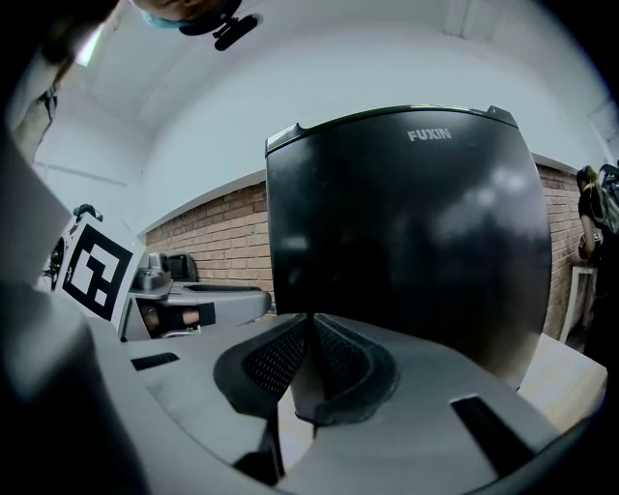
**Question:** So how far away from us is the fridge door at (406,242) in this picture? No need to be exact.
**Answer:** 12 cm

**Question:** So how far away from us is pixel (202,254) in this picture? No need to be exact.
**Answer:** 88 cm

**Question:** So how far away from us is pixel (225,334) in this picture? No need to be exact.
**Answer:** 7 cm

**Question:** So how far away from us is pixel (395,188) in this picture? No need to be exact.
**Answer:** 13 cm

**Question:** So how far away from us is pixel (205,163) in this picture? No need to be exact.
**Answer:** 73 cm

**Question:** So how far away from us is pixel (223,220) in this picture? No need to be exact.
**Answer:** 83 cm

